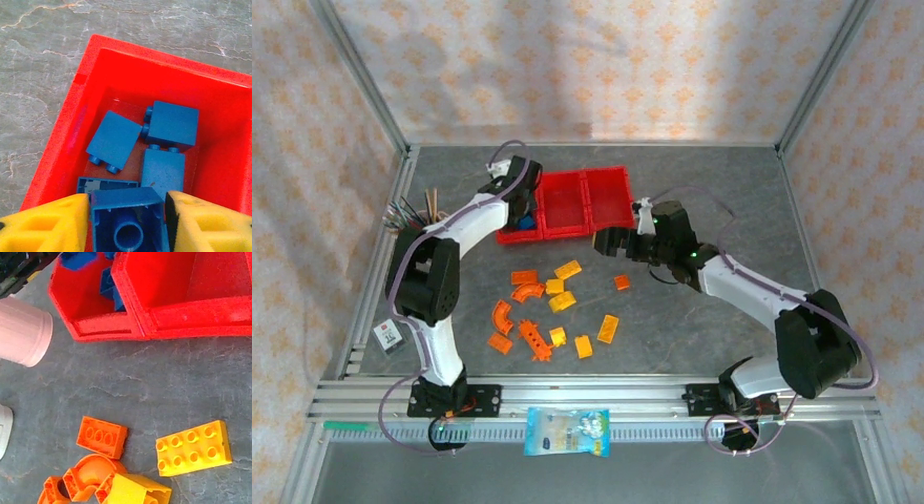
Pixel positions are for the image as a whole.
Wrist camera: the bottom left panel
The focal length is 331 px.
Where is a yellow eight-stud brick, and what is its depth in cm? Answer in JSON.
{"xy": [193, 448], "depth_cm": 25.6}
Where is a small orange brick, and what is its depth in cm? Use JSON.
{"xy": [103, 436], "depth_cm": 33.1}
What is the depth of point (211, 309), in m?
0.237
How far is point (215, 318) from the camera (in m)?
0.239
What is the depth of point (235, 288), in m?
0.276
